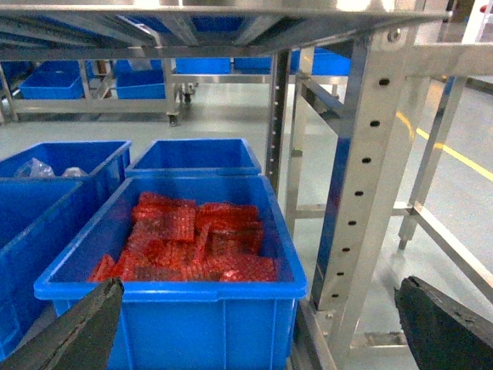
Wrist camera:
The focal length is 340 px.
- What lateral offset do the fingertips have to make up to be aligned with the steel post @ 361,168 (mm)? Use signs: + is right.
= 163
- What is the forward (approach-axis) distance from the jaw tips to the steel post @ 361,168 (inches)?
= 13.5
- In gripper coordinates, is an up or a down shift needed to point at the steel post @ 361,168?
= down
